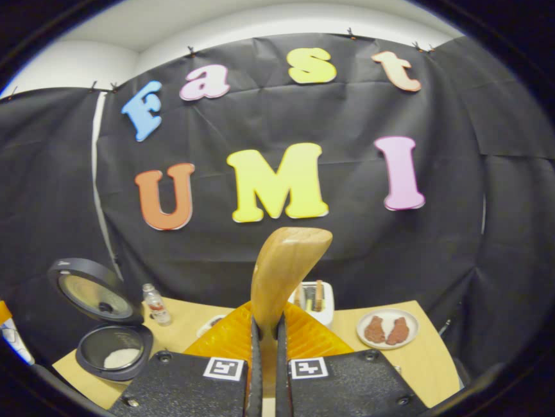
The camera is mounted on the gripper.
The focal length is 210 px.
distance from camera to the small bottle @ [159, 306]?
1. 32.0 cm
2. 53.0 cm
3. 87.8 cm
2.

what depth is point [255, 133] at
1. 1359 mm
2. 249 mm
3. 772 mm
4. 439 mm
3.

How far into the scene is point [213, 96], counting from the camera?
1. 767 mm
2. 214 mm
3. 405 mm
1.

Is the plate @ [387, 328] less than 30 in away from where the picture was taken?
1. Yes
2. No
1.

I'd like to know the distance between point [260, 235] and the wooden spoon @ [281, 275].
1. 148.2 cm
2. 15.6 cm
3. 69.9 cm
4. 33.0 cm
3.

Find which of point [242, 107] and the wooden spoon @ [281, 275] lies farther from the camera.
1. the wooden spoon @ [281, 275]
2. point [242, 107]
2.

